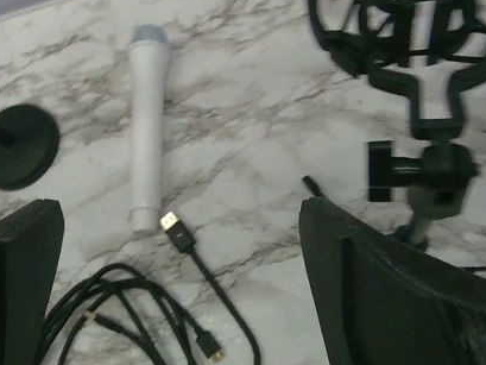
**Question:** Nudging the microphone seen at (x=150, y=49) sideways with fingers on its left side in the camera's view: away from the gripper or toward the gripper?
**Answer:** toward the gripper

**Question:** Suppose the microphone gets flicked horizontally so it crosses the whole picture before leaving. Does it go left or right?
**Answer:** right

